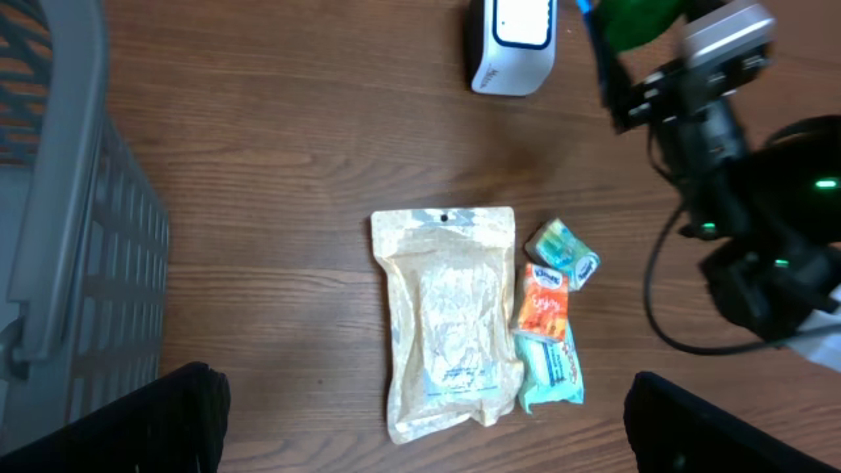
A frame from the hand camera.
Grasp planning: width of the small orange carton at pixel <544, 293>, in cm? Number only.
5.0

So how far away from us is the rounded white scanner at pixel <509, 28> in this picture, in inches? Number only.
18.3

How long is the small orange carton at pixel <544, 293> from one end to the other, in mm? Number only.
76

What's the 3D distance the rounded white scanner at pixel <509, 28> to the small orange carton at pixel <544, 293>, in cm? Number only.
29.1

